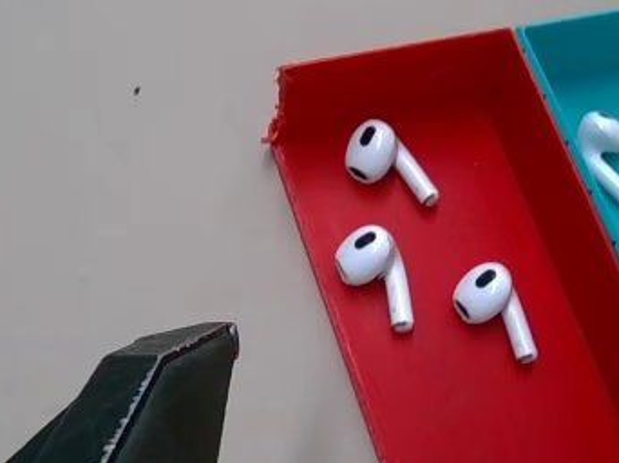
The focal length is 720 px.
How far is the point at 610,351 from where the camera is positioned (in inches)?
7.52

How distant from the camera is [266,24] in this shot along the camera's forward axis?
0.25 meters

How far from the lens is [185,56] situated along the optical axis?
0.24 metres

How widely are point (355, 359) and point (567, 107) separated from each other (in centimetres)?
11.3

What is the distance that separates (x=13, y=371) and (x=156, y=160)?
0.07m

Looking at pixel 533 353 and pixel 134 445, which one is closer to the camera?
pixel 134 445

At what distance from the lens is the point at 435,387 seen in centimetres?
19.3

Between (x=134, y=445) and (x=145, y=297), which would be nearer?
(x=134, y=445)

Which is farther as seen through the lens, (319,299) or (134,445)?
(319,299)

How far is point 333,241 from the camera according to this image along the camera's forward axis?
0.696ft

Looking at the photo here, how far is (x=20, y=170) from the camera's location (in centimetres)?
21.9

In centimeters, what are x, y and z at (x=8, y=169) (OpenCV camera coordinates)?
(-8.5, -1.7, 21.9)

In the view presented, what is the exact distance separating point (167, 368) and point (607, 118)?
0.19 m

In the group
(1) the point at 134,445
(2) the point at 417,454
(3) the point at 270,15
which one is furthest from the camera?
(3) the point at 270,15

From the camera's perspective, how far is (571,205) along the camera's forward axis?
0.20m

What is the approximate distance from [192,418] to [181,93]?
0.17 metres

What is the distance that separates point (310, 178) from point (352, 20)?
0.209 ft

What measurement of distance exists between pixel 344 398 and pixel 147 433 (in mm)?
129

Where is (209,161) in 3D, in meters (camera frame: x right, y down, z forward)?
(-0.029, -0.020, 0.224)

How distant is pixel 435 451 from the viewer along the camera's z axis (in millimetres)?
186

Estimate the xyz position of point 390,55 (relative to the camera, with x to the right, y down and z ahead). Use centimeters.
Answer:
(2.3, -4.9, 20.5)

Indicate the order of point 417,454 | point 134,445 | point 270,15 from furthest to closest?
1. point 270,15
2. point 417,454
3. point 134,445

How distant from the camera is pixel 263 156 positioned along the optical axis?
0.741 feet
